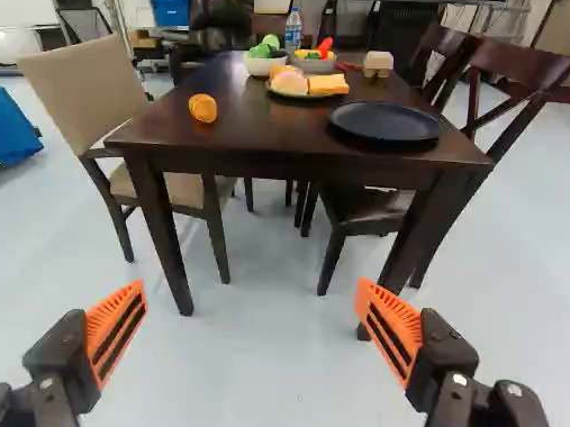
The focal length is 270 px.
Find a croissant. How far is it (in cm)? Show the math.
Position in the image: (205, 109)
Edges: (188, 108), (217, 108)
Span in pixels = 217 - 188 = 29 px
Actual span ≈ 7.0 cm
Distance = focal length * actual span / span in pixels = 270 * 7.0 / 29 = 65.2 cm
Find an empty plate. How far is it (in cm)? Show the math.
Position in the image: (386, 123)
Edges: (329, 117), (441, 133)
Span in pixels = sqrt((441 - 329)^2 + (133 - 117)^2) = 113 px
Actual span ≈ 24.0 cm
Distance = focal length * actual span / span in pixels = 270 * 24.0 / 113 = 57.3 cm
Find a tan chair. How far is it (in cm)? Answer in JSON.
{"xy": [65, 88], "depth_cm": 78.5}
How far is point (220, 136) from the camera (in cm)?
58.5
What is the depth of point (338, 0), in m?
3.220
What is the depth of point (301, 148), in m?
0.535
